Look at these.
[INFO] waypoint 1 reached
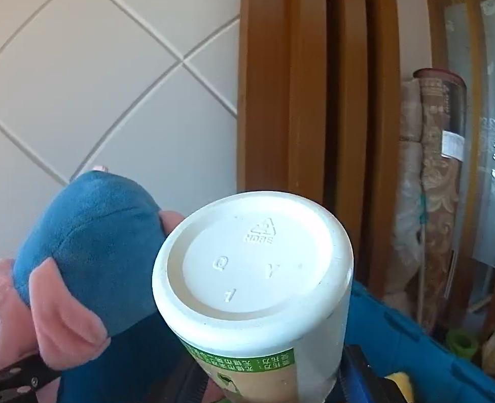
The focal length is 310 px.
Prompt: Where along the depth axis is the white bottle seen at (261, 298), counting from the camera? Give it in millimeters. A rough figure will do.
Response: 72 mm

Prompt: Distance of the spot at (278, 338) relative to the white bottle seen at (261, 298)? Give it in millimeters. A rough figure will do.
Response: 11 mm

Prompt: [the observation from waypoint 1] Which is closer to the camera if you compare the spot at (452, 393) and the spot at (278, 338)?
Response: the spot at (278, 338)

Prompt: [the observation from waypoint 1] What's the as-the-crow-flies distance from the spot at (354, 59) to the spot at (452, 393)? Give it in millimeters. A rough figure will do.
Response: 790 mm

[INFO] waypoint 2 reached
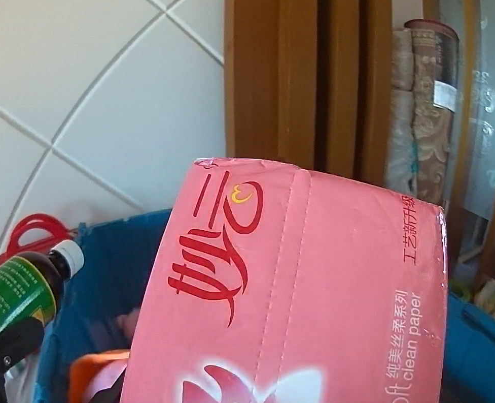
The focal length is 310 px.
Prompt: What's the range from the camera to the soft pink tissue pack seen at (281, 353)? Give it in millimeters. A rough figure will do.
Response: 74 mm

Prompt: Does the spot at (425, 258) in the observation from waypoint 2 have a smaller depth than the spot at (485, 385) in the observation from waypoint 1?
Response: yes

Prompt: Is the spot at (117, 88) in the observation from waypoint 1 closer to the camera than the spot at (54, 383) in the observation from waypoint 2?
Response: no

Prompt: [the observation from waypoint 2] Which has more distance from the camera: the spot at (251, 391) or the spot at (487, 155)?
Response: the spot at (487, 155)

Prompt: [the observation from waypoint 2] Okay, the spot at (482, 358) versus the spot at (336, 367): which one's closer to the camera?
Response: the spot at (336, 367)

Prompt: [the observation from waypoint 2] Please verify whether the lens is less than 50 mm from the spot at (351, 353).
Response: no

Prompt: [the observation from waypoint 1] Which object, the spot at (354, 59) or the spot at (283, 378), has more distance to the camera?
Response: the spot at (354, 59)

